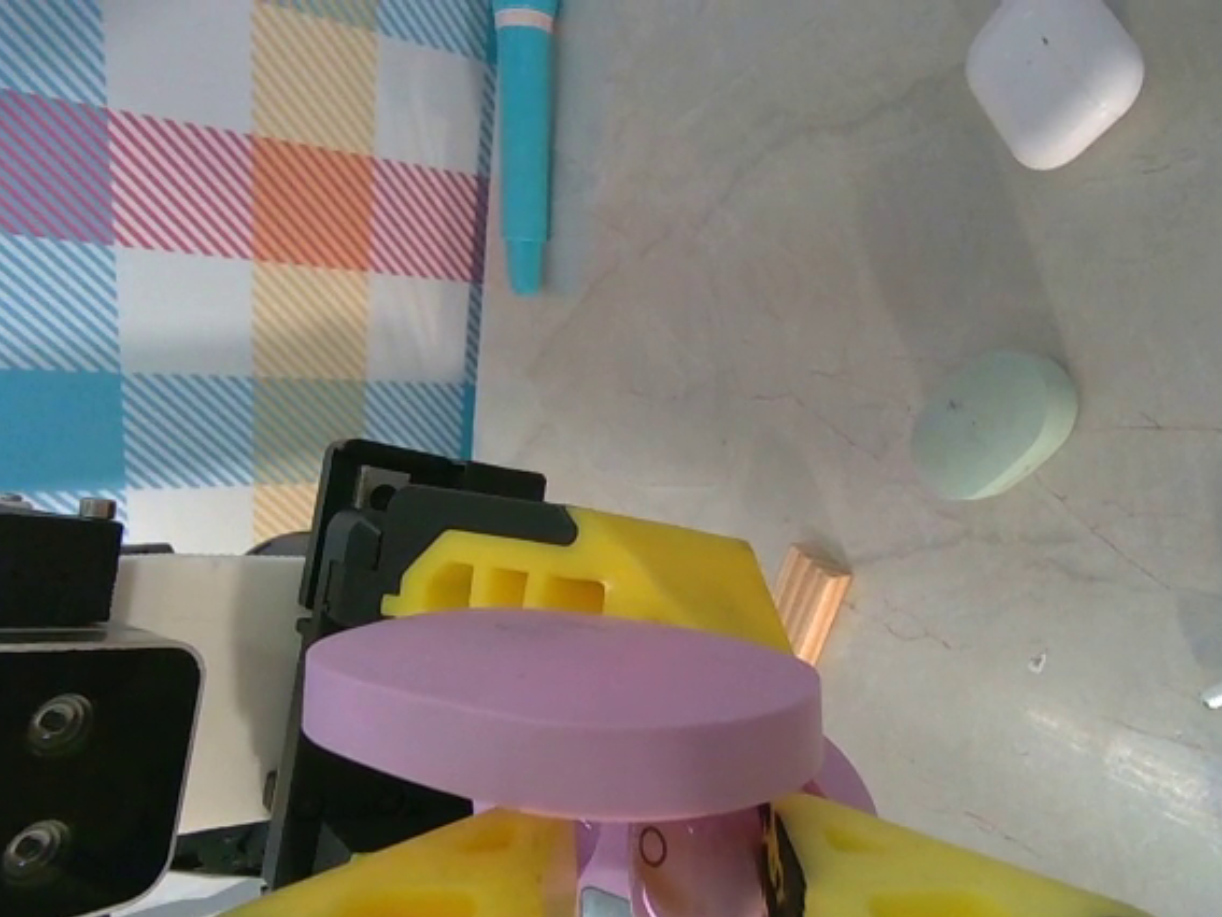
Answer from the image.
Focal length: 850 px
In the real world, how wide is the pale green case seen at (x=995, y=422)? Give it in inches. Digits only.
2.3

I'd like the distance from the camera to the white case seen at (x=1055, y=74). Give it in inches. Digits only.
10.5

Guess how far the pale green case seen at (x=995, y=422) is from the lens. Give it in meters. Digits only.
0.285

